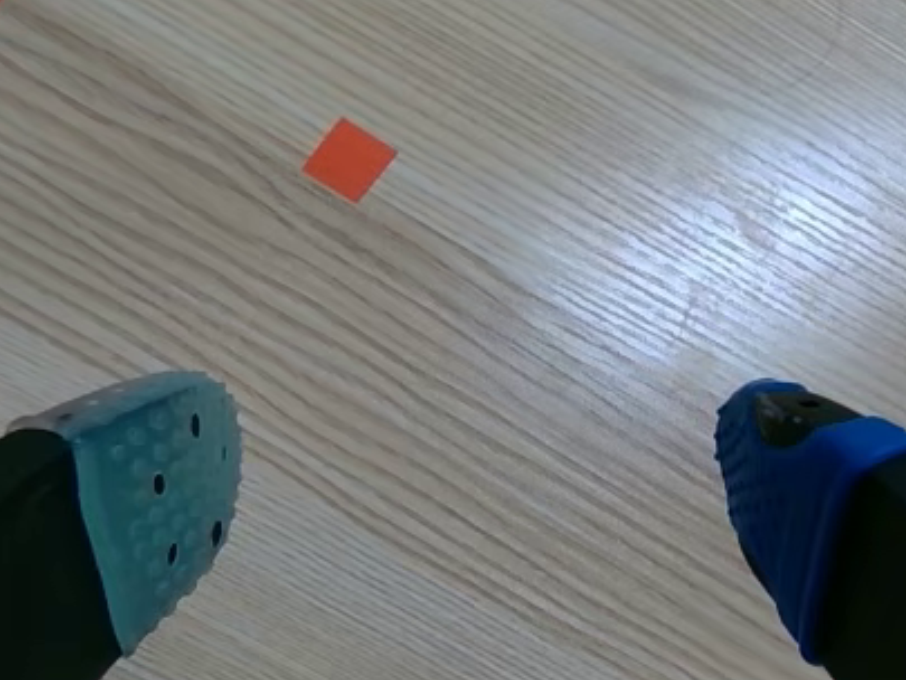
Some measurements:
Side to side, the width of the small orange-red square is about 2.1 cm.
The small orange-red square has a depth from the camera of 25.6 cm.
